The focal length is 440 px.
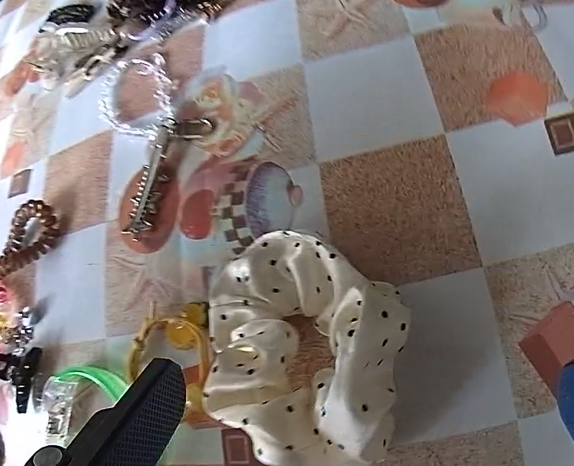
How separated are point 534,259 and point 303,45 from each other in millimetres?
180

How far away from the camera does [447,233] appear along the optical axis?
7.21 inches

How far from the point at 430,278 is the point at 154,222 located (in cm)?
15.1

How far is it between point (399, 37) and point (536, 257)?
0.479ft

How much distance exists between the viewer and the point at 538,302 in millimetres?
157

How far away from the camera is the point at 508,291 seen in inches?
6.45

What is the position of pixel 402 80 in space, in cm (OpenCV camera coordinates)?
(5.9, -8.2, 21.9)

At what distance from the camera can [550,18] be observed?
0.196 meters

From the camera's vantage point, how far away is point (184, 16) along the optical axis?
0.290 metres

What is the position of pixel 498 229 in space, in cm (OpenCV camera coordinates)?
(9.0, -0.2, 17.4)

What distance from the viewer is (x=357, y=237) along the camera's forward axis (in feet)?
0.646

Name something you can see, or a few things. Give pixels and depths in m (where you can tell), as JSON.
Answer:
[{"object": "clear bead strand", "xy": [131, 100]}, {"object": "cream polka-dot scrunchie", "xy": [307, 351]}, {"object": "metal hair clip", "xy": [152, 186], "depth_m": 0.246}]

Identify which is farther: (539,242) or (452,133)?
(452,133)

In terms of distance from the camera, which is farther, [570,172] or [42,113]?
[42,113]

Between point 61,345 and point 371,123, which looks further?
point 61,345

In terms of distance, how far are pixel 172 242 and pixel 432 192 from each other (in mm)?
135

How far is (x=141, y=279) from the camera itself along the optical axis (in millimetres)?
232

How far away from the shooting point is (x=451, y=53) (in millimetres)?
214
